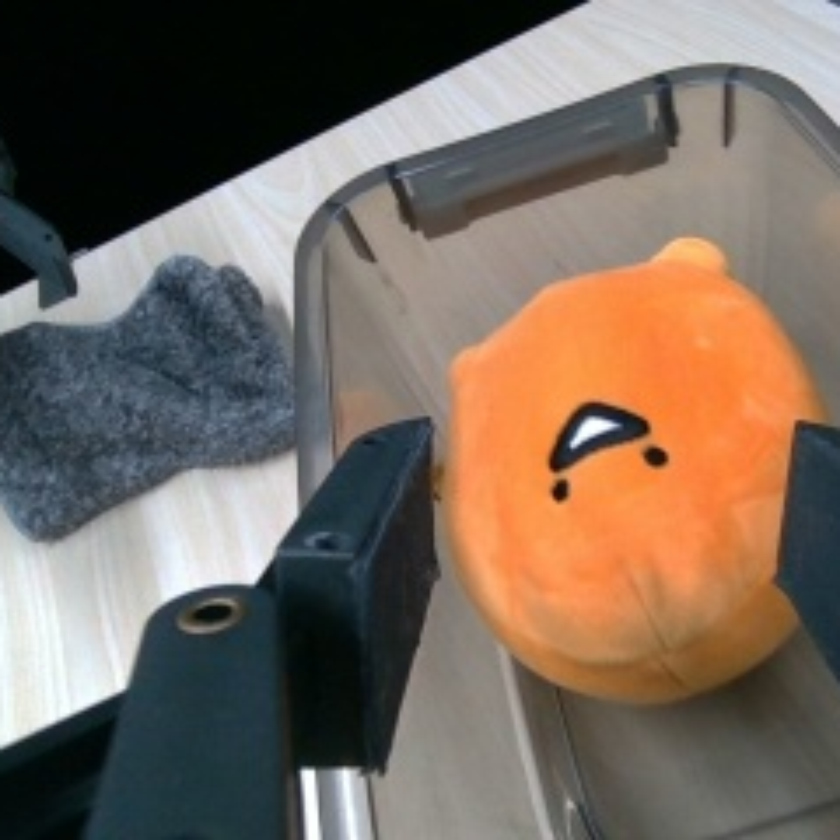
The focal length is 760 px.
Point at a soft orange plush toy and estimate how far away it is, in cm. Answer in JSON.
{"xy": [635, 393], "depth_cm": 20.0}
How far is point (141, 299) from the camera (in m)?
0.385
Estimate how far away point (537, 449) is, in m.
0.202
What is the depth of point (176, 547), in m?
0.342
